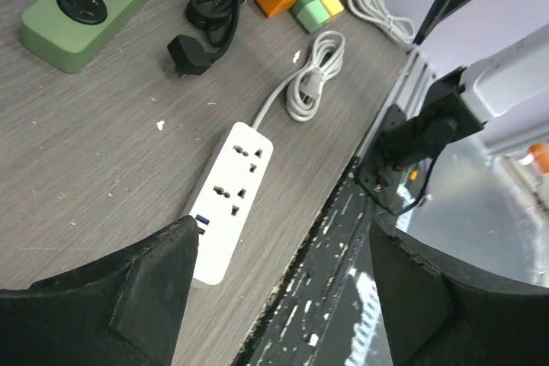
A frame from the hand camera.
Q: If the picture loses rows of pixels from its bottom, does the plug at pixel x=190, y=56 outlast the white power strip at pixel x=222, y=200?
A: Yes
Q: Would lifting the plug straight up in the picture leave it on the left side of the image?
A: Yes
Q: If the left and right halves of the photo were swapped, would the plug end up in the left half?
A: No
